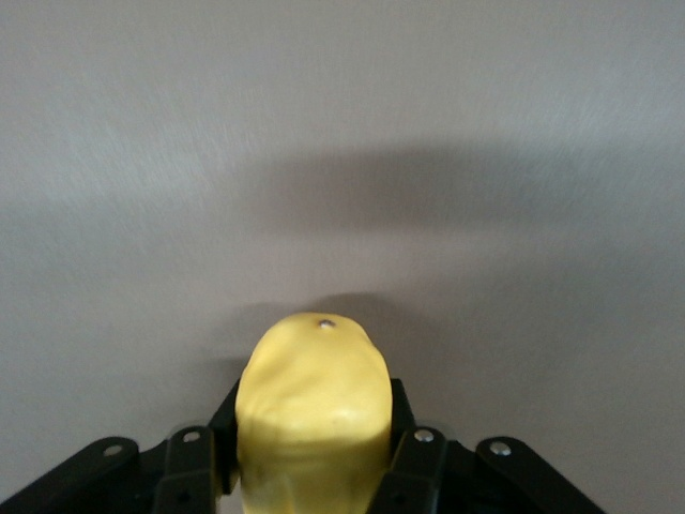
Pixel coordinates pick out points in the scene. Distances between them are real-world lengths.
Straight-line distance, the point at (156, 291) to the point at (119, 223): 2.8 centimetres.
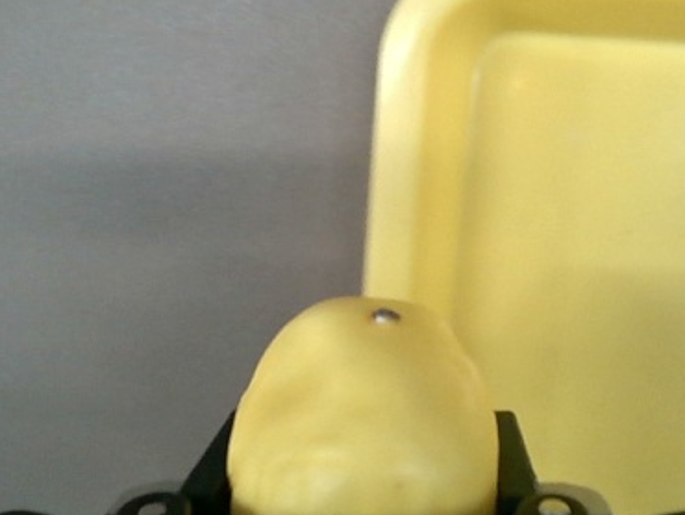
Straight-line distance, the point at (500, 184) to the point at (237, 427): 14.1 centimetres.
